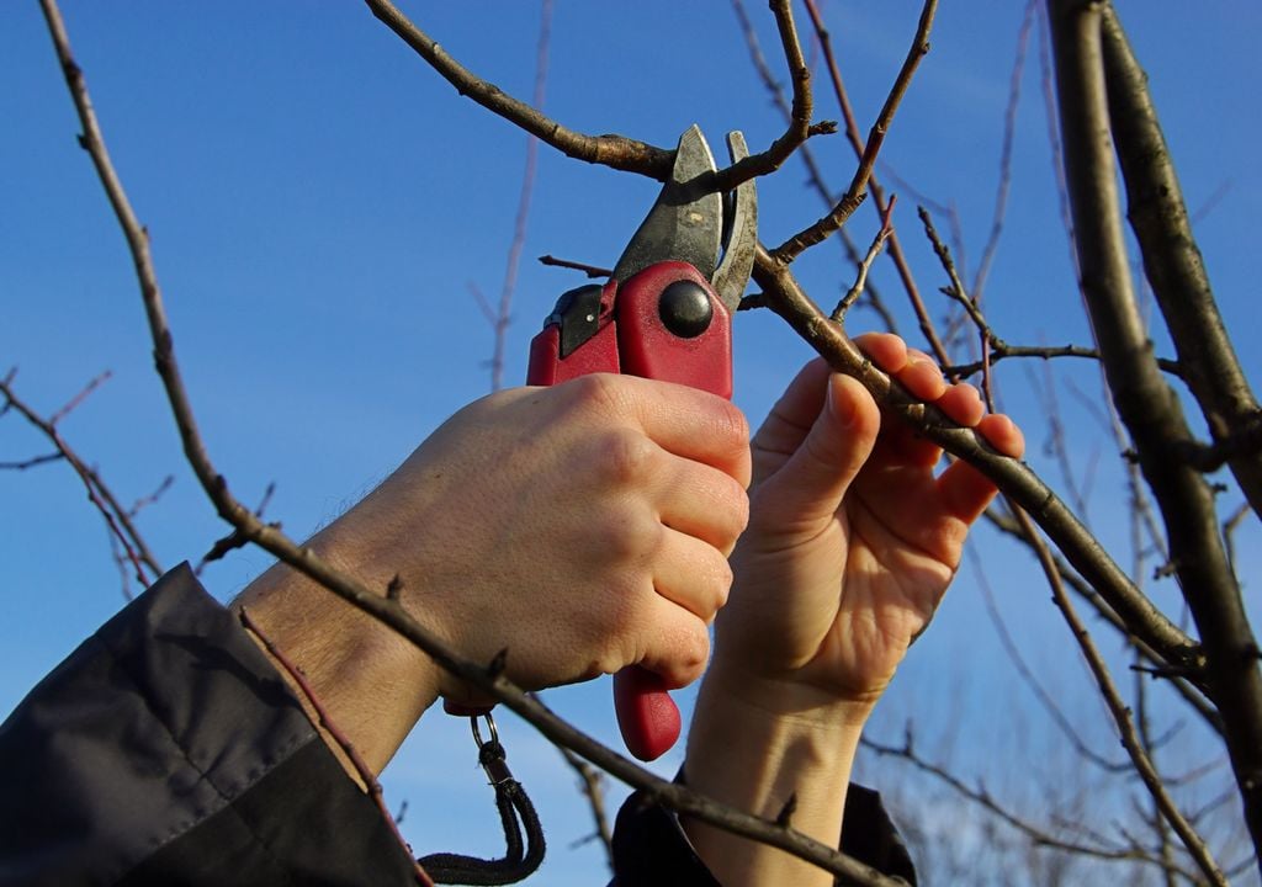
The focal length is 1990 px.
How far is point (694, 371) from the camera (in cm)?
63.4
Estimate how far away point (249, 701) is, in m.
0.514
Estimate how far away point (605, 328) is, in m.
0.628
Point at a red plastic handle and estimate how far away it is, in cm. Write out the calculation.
Pixel: (647, 360)
Edges: (640, 272), (643, 758)
Apparent span = √((643 − 640)² + (758 − 272)²) = 486 px
Physical span ≈ 15.3 cm
Depth = focal length × physical span / apparent span = 1990 × 15.3 / 486 = 62.6 cm
